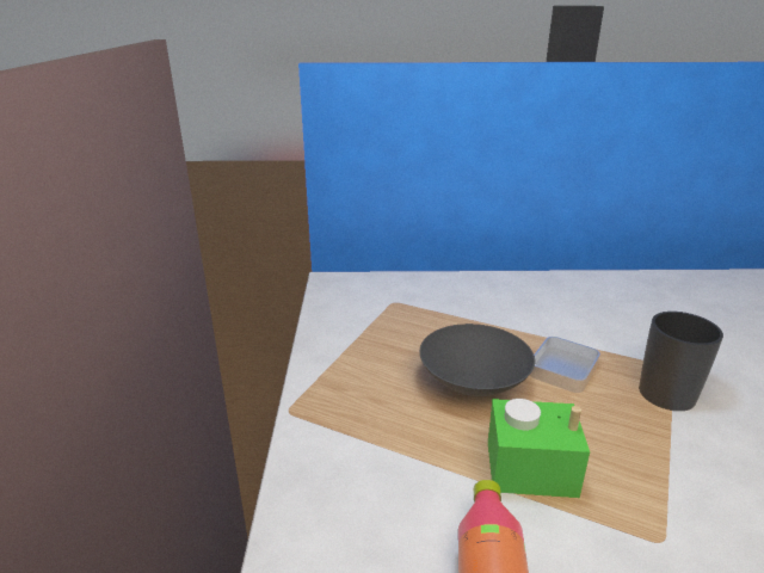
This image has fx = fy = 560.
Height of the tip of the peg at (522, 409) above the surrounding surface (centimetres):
1.3
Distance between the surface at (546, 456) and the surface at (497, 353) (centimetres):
25.5
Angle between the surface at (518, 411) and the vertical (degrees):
90
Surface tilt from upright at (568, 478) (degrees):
0
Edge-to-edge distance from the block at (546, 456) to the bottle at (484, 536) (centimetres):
2.6
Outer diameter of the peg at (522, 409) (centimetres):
4.0
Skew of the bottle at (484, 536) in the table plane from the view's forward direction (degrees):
6
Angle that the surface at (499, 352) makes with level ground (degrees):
44
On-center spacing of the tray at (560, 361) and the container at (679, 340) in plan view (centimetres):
14.8
